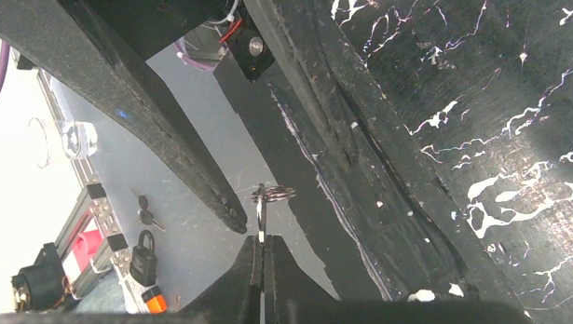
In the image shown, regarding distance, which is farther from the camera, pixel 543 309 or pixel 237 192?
pixel 237 192

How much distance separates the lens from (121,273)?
0.690 meters

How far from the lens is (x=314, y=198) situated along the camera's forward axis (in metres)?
0.420

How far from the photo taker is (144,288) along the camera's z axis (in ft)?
2.144

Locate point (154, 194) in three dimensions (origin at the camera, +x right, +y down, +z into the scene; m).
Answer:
(-0.208, 0.051, 0.624)

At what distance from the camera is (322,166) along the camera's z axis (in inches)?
16.21

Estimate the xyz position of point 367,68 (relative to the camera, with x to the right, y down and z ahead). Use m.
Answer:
(0.072, -0.083, 0.369)

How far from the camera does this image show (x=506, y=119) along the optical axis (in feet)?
0.987

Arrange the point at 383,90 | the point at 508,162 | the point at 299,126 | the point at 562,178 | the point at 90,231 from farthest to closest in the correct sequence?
the point at 90,231, the point at 299,126, the point at 383,90, the point at 508,162, the point at 562,178

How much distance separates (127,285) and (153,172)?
0.221 m

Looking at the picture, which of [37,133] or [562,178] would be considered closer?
[562,178]

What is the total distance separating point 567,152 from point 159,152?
28.1 centimetres

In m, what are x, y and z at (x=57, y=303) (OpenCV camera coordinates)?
(-0.512, 0.314, 0.857)

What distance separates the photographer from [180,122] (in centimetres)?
11.2

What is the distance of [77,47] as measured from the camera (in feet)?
0.311

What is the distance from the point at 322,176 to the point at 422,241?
0.115m

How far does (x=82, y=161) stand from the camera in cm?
76.9

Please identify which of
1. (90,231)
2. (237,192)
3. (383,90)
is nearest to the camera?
(383,90)

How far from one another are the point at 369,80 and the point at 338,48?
4.5 cm

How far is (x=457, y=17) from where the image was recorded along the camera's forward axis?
0.316 meters

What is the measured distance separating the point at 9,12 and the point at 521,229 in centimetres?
32.7

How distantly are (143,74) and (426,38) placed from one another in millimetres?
281

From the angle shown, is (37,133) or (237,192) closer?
(237,192)
